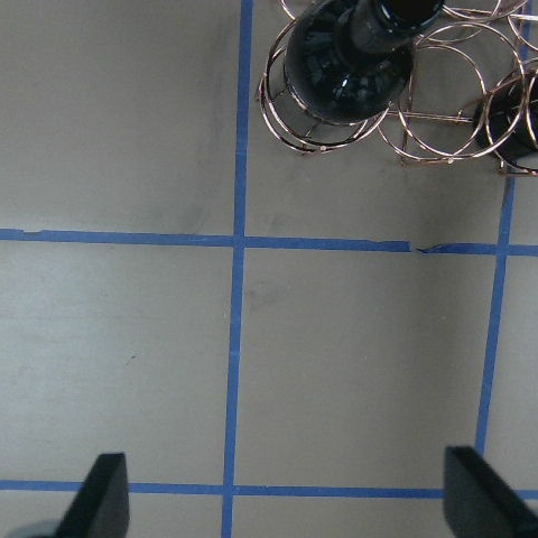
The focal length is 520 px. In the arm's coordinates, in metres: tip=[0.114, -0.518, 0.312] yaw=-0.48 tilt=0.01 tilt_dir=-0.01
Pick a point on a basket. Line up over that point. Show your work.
Basket: at (442, 123)
Spot straight below the gripper: (254, 303)
Gap right in the picture ~ 0.166 m
Gap up in the picture ~ 0.156 m
Picture right, in the arm's axes = (cos(yaw), sin(yaw)) = (cos(-0.48), sin(-0.48)) = (0.887, -0.462)
Picture up, in the arm's axes = (-sin(yaw), cos(yaw)) = (0.462, 0.887)
Move = gap right * picture right + gap up * picture up = 0.166 * (0.887, -0.462) + 0.156 * (0.462, 0.887) = (0.219, 0.062) m
Target = tip + move = (0.114, -0.518) + (0.219, 0.062) = (0.333, -0.456) m
Length of the move = sqrt(0.219**2 + 0.062**2) = 0.228 m
Lined up before the move (within 0.02 m)? 0.228 >= 0.02, so no
